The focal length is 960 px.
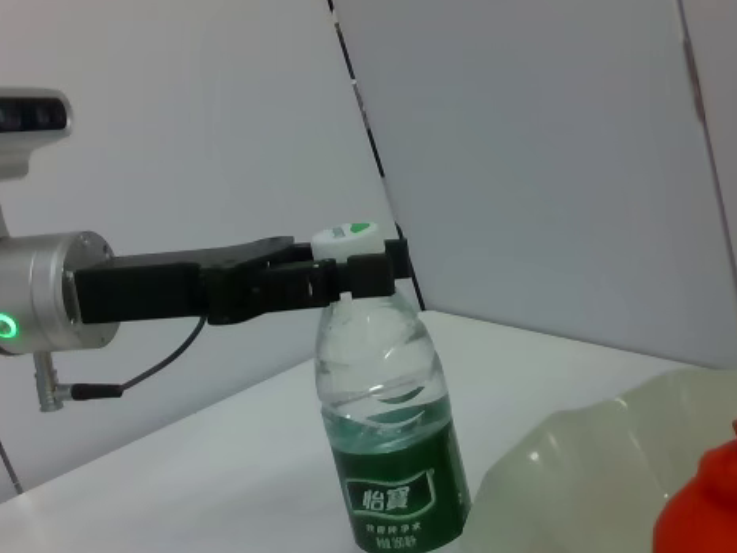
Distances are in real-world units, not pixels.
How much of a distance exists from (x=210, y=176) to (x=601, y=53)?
37.3 cm

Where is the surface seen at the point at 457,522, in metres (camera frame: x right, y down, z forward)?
(0.042, 0.117, 0.454)

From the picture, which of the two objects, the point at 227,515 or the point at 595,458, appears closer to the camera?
the point at 595,458

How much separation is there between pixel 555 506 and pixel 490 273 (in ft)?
1.25

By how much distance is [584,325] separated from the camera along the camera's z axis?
2.406ft

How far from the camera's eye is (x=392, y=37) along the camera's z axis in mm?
810

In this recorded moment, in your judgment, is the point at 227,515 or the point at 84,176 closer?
the point at 227,515

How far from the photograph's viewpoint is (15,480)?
2.614ft

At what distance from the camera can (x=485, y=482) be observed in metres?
0.45

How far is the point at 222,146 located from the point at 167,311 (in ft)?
1.44

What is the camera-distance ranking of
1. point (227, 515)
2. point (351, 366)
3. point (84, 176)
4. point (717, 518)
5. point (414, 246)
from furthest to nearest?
point (414, 246) > point (84, 176) > point (227, 515) > point (351, 366) > point (717, 518)

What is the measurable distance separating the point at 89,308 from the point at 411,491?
16.8cm

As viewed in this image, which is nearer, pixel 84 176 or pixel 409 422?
pixel 409 422

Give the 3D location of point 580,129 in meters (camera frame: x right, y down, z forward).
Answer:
(0.143, -0.099, 0.650)

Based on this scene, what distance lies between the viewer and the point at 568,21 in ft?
2.04

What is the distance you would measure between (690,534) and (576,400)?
10.45 inches

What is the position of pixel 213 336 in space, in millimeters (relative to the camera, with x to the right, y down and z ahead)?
(-139, 54, 861)

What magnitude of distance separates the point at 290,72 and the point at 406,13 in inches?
5.31

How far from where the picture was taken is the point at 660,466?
480mm

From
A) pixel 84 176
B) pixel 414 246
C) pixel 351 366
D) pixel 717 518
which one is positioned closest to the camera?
pixel 717 518

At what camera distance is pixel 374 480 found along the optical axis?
1.431 feet

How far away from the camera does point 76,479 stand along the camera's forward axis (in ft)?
2.56

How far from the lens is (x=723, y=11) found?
0.52 metres
